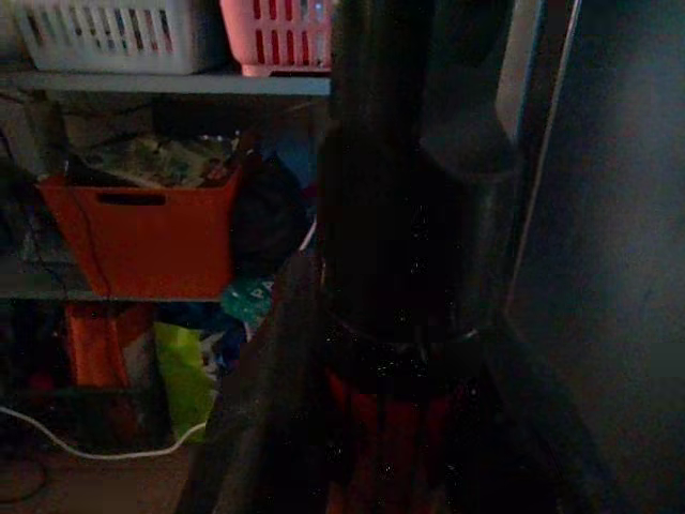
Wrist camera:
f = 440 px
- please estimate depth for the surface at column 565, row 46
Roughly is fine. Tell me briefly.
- Roughly 369 mm.
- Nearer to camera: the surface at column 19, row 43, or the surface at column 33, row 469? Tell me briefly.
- The surface at column 19, row 43 is closer.
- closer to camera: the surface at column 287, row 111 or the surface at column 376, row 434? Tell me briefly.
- the surface at column 376, row 434
